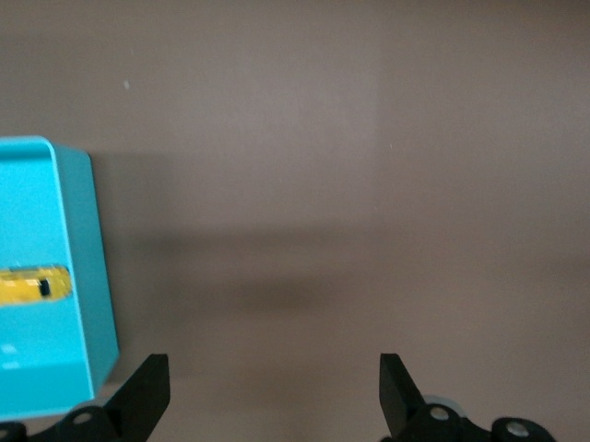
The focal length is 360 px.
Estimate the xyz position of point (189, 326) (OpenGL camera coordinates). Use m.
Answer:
(-0.160, -0.150, -0.527)

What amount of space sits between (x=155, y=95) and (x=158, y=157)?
0.257ft

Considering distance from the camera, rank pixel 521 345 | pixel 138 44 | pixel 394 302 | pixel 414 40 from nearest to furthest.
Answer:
1. pixel 138 44
2. pixel 414 40
3. pixel 394 302
4. pixel 521 345

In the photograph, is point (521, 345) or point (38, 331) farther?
point (521, 345)

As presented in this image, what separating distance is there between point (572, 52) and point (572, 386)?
54.3 cm

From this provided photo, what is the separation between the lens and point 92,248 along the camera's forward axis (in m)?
0.455

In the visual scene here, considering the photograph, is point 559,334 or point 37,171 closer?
point 37,171

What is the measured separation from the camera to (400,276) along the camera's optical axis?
21.34 inches

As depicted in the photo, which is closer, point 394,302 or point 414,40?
point 414,40

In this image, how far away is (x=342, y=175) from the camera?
1.646ft

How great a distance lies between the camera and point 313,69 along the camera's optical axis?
0.469 meters

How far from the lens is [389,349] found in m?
0.565

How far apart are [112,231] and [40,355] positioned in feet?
0.685

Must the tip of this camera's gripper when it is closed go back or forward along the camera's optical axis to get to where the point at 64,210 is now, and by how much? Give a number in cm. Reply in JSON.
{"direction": "forward", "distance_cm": 22.1}

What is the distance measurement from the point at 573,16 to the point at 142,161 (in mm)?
617

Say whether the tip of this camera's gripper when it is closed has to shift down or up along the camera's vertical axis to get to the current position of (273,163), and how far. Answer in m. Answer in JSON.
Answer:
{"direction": "up", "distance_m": 0.147}

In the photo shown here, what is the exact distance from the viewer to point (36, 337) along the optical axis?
497mm

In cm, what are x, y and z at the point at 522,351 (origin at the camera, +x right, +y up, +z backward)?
(37.5, -21.1, -59.1)

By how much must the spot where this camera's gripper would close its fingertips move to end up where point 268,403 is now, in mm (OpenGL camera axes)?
(-36, -223, -402)

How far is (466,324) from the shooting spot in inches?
22.46

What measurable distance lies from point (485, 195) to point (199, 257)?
428 millimetres

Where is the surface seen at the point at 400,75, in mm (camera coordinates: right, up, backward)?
(139, 202, -481)

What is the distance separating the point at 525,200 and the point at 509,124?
0.383 ft

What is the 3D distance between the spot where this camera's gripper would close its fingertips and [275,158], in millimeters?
359

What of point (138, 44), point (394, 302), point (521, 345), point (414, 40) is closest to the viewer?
point (138, 44)

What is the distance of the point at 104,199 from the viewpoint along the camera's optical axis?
1.570 feet

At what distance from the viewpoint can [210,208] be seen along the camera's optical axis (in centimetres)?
49.4
